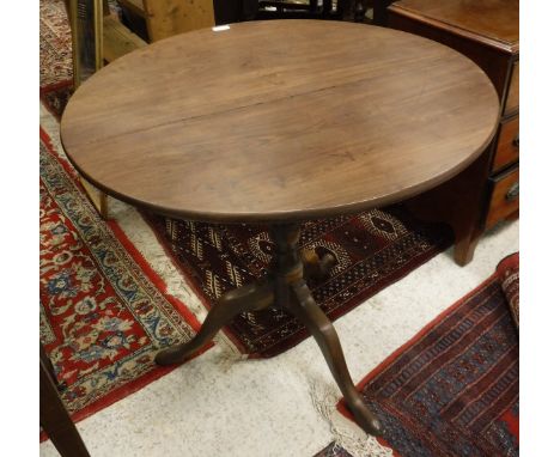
**What's the distance to the dark wood furniture located at (280, 142) from the camera position? Roughly is fine.**
1.5m.

**What distance is there between the spot at (359, 109) and the dark wood furniture located at (280, 142)? Roughly is fine.**
0.2m.

**i need the depth for the spot at (291, 359)
Roughly is fine.**
2.0m.

**Is the spot at (412, 93) located more distant from the camera compared to the spot at (152, 392)? Write 1 for yes and 0 for no.**
0

**Work out how far the spot at (359, 109) is from the camera's viewpoint. Roughly is fine.**
1.5m.

